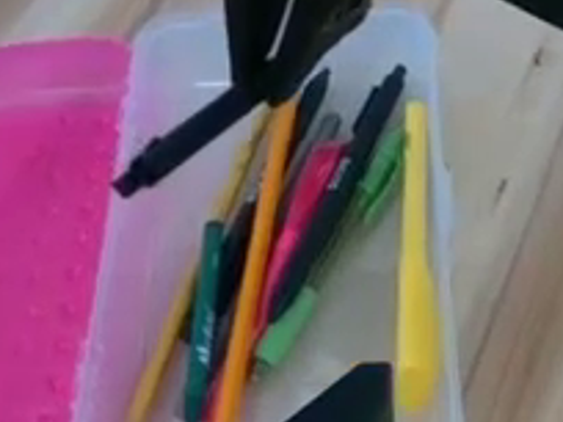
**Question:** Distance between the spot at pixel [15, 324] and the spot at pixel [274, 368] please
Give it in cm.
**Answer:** 11.4 cm.

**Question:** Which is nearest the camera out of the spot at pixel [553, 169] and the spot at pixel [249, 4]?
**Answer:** The spot at pixel [249, 4].

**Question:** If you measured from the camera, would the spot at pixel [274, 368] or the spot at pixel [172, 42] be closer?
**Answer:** The spot at pixel [274, 368].

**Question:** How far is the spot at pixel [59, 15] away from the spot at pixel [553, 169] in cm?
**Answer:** 27.1 cm.

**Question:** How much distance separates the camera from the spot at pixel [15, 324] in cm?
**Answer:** 38.4 cm.

